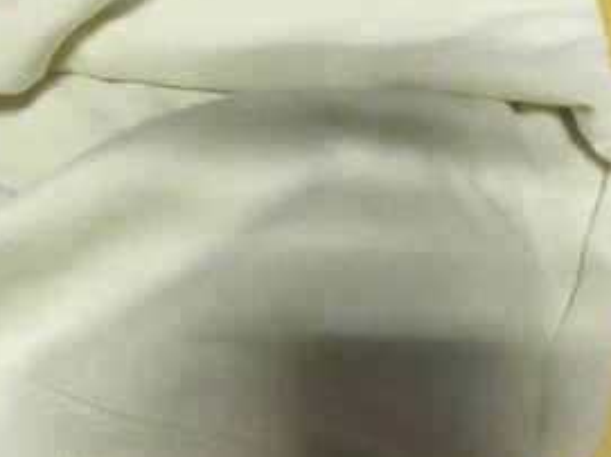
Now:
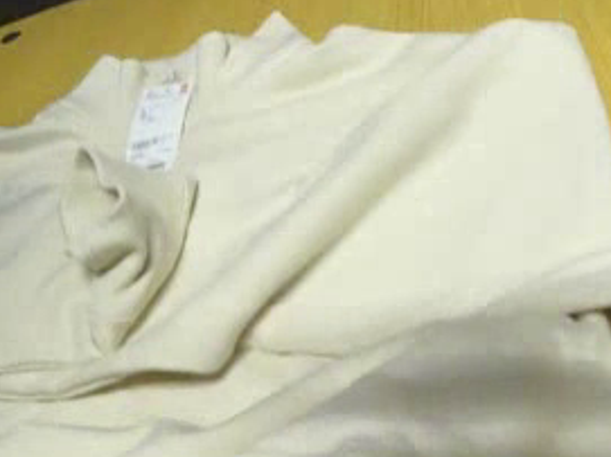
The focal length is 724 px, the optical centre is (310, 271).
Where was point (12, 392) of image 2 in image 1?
out of view
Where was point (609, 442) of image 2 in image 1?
[538, 241]
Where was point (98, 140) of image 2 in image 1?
out of view
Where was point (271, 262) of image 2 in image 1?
out of view
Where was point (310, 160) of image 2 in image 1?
out of view
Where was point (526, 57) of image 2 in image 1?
out of view
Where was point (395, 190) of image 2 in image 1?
out of view
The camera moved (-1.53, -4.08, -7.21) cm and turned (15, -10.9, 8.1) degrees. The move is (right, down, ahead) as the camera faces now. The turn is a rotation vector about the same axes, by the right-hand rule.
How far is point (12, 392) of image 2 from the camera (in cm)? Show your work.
In image 1: out of view, so can't triangulate
Depth by eye ~ 31.5 cm
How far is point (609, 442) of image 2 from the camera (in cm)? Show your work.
In image 1: (538, 241)
Lens distortion: too large to triangulate
Depth by eye ~ 21.8 cm
